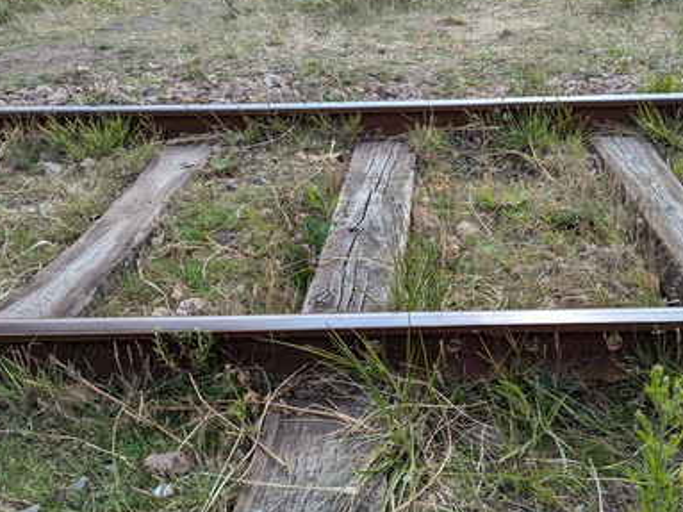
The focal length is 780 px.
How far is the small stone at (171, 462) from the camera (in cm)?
203.9
